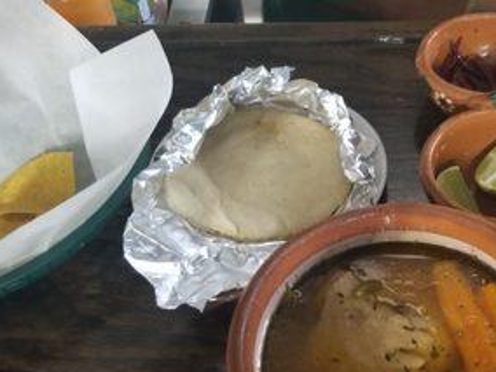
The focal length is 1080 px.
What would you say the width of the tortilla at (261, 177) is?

12.1 cm

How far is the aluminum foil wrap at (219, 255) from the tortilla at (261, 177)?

7.4 cm

